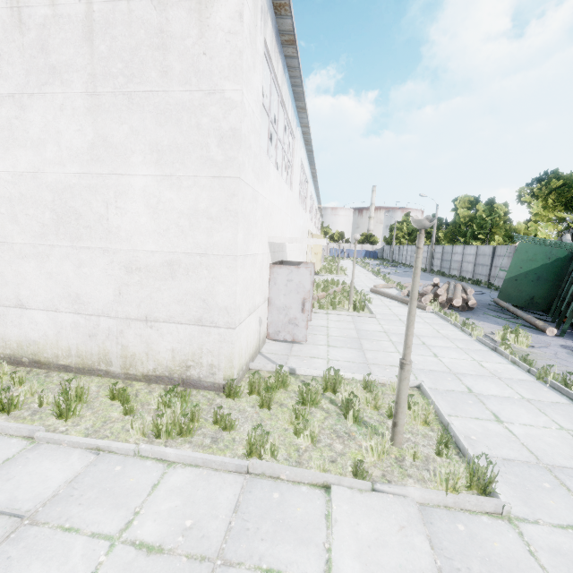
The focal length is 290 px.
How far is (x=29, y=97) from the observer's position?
5.20 m

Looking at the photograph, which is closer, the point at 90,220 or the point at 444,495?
the point at 444,495

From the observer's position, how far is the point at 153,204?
16.9 feet

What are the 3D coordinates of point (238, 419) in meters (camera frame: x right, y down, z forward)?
(-0.73, 2.03, 4.38)

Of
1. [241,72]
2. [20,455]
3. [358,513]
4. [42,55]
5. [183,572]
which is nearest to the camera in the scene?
[183,572]

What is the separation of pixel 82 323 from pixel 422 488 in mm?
6319

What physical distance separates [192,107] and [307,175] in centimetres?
1404

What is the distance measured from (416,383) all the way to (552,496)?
8.73 feet

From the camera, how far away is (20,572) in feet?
7.98

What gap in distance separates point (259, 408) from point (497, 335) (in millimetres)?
9011

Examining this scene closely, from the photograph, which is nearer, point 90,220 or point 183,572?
point 183,572

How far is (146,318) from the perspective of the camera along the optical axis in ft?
18.0

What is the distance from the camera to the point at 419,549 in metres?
2.77

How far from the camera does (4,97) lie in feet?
17.3

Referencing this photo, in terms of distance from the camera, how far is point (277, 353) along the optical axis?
7590 mm

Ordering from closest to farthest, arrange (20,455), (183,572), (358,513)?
(183,572), (358,513), (20,455)

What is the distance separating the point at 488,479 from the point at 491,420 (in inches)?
81.3

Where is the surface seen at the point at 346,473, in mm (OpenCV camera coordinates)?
(779, 2408, 3695)

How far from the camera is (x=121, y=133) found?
5051mm

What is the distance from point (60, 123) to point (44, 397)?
481 cm

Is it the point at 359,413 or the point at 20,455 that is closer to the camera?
the point at 20,455

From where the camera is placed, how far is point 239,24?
14.9 feet

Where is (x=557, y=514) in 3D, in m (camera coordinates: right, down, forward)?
(3.09, 2.60, 3.27)
